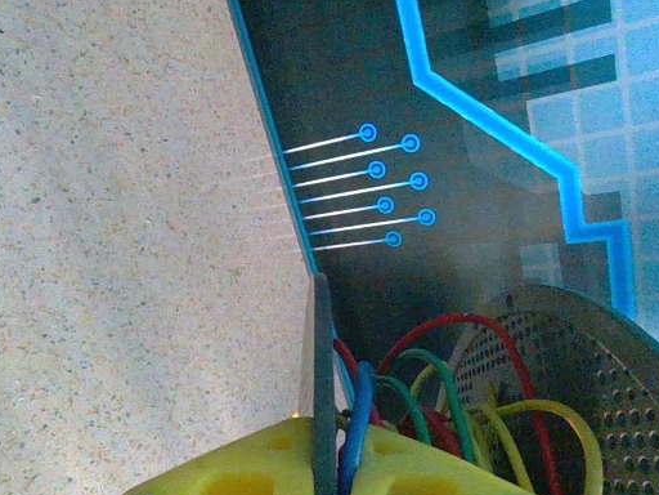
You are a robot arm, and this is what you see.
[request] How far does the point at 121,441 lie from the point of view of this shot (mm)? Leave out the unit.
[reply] 311
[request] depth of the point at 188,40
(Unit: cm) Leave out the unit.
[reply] 40.5
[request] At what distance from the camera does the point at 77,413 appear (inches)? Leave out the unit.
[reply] 11.3
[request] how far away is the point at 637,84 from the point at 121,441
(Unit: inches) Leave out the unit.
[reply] 17.7
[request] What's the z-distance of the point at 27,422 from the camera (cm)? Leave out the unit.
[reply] 26.3
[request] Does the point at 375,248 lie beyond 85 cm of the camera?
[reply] no
